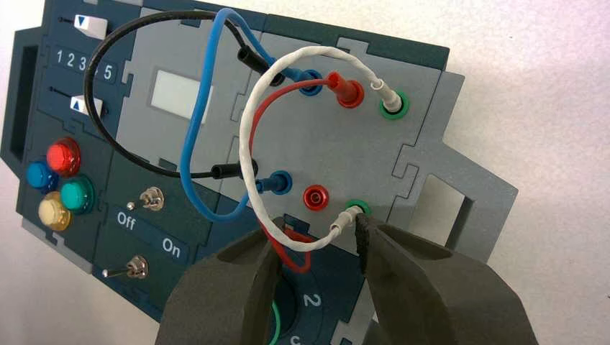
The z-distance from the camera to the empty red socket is 16 centimeters.
